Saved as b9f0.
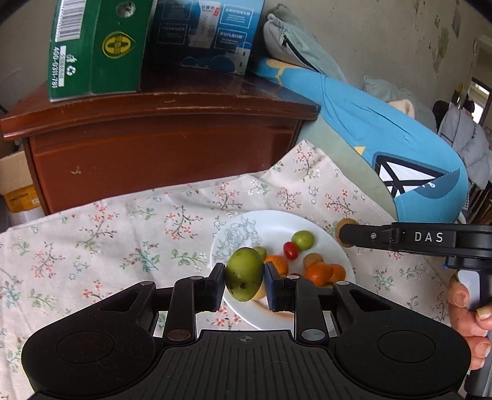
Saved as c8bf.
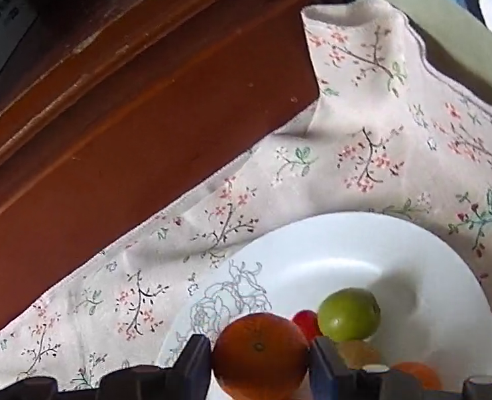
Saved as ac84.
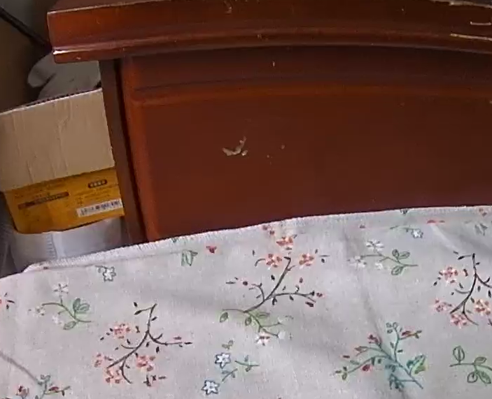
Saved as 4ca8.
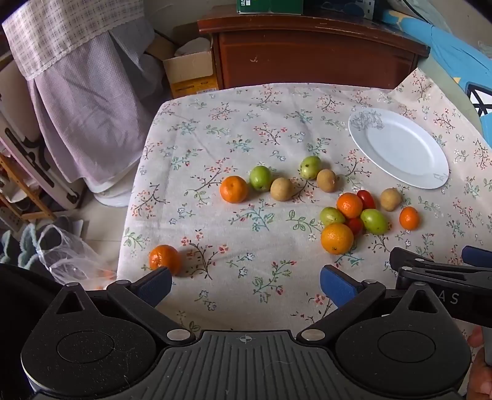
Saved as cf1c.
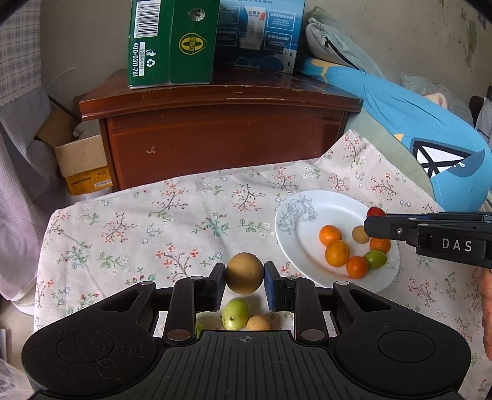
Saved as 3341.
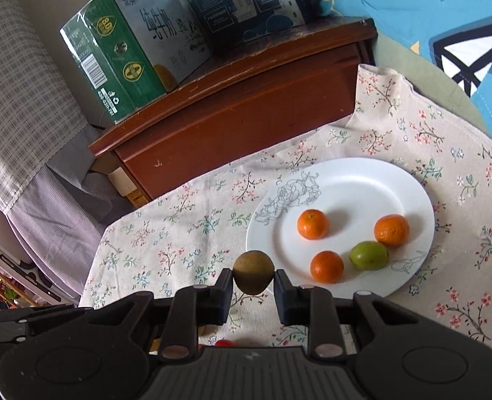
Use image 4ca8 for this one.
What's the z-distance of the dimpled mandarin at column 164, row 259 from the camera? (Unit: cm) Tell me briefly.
Estimated at 21.4 cm.
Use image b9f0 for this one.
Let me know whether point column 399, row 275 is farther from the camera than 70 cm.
No.
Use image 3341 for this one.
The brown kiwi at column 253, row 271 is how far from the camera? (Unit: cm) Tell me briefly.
14.0 cm or so.
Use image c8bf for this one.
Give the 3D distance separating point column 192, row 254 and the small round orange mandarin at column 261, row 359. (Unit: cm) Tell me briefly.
Just about 23.7 cm.
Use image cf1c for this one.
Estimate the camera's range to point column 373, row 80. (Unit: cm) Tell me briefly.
Around 35.6 cm.
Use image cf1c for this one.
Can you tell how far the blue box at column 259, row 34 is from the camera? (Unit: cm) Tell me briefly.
Close to 43.1 cm.
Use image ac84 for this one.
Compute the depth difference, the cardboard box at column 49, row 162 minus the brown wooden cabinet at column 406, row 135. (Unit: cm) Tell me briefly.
Looks like 12.1 cm.
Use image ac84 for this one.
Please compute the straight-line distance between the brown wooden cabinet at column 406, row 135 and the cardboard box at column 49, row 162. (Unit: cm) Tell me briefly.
roughly 29.7 cm
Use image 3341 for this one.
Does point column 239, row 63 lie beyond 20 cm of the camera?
Yes.
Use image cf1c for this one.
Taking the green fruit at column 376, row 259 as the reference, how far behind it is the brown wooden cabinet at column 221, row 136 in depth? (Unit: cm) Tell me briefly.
Estimated 8.2 cm.
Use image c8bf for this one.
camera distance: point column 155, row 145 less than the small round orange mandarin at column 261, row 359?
No.
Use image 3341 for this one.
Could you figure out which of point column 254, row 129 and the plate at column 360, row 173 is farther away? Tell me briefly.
Point column 254, row 129, I'd say.
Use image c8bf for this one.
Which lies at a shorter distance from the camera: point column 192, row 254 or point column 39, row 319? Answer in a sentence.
Point column 192, row 254 is in front.
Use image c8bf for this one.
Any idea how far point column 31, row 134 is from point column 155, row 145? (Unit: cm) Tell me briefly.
Straight line: 9.6 cm.
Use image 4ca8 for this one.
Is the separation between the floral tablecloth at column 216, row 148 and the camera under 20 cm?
No.
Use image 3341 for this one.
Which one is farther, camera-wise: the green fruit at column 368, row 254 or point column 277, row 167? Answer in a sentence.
I think point column 277, row 167.
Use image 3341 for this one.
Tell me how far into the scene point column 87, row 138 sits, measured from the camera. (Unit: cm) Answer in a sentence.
The camera is 63.2 cm from point column 87, row 138.
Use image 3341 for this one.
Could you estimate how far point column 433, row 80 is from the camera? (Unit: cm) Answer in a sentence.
The depth is 20.4 cm.
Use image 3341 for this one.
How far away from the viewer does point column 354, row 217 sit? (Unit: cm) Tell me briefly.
26.8 cm or so.
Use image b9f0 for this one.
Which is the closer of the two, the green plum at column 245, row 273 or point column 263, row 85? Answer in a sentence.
Pretty sure it's the green plum at column 245, row 273.
